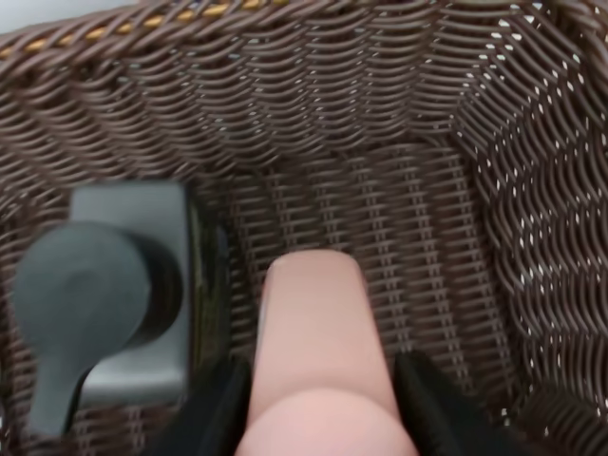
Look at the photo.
The image puts the pump bottle @ column 108, row 305 at a depth of 5.3 inches.
Along the camera's viewing axis, the surface at column 87, row 435 is 10.1 inches out.
The depth of the surface at column 431, row 104 is 10.0 inches.
